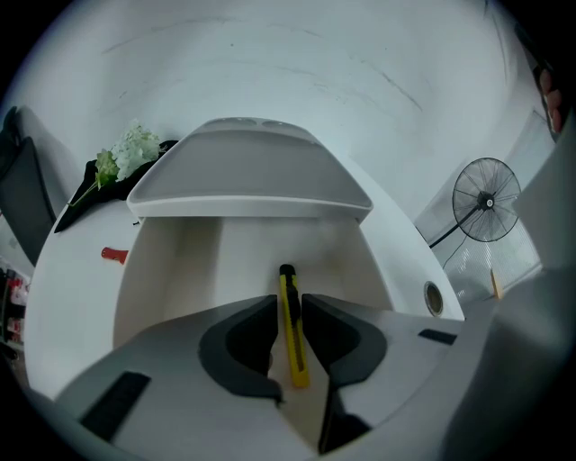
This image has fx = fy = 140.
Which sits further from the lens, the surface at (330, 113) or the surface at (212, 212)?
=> The surface at (330, 113).
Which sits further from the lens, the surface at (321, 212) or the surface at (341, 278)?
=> The surface at (341, 278).
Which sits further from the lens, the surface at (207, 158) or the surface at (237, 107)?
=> The surface at (237, 107).
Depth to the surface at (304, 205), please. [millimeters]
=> 91 mm, roughly.
